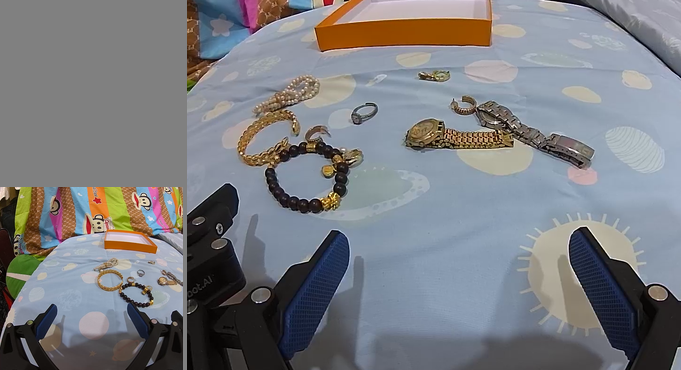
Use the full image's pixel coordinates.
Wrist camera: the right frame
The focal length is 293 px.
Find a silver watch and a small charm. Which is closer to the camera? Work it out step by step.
Silver watch: at (533, 132), depth ≈ 19.3 cm
Small charm: at (435, 75), depth ≈ 25.1 cm
Comparison: 19.3 < 25.1
Closer to the camera: silver watch
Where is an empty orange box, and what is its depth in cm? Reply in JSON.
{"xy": [407, 20], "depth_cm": 28.5}
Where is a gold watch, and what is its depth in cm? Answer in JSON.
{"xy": [455, 134], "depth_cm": 19.3}
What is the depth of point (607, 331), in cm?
7.3
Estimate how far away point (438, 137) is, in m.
0.19
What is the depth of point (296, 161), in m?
0.18
